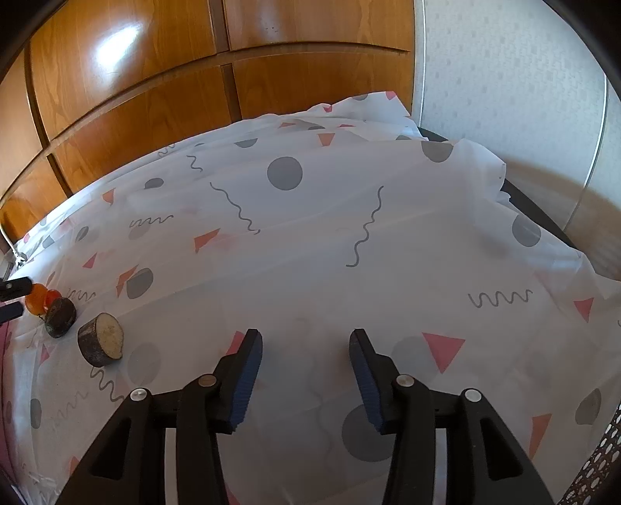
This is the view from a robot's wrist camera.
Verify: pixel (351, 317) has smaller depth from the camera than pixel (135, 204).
Yes.

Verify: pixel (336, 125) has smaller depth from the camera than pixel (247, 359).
No.

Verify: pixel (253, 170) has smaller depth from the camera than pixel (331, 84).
Yes.

